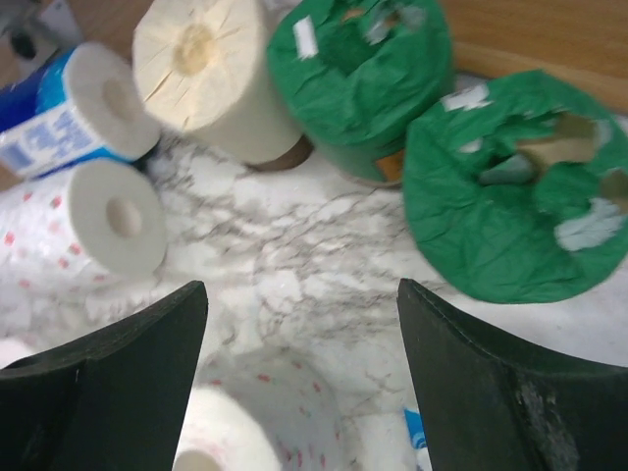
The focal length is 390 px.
Input: Estimate the distance between the camera and the spot at <170, 36>.
Output: 0.271 metres
Input: distance camera the spot at <330, 203>
Output: 0.337 metres
Input: The spot at <330, 203> from the spot at <368, 308>, distance?
Output: 0.095 metres
Input: How far does the spot at <249, 114> lie from the point of view of this shot?
Output: 0.262 metres
Input: Give me the range from the camera to the spot at <95, 393>.
Output: 0.074 metres
Input: I need the actual distance from the spot at <60, 251> to the spot at <512, 296>, not the on-screen one.
Output: 0.327 metres
Input: Distance, the spot at <249, 114> to the spot at <170, 36>?
Output: 0.083 metres
